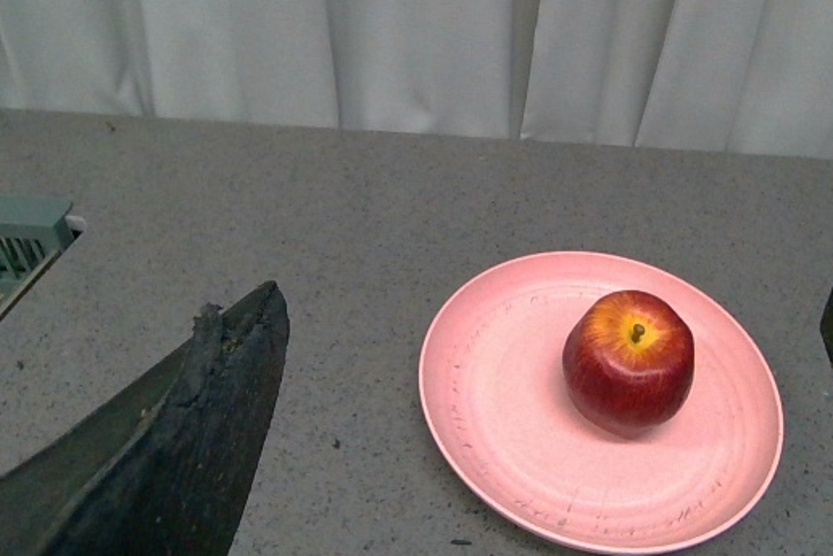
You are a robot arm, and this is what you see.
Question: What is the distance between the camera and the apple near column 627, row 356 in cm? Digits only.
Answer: 36.5

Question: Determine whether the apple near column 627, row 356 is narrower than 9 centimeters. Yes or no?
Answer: yes

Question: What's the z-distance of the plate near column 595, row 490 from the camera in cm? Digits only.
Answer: 36.8

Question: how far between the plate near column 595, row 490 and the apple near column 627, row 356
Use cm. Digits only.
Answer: 8.0

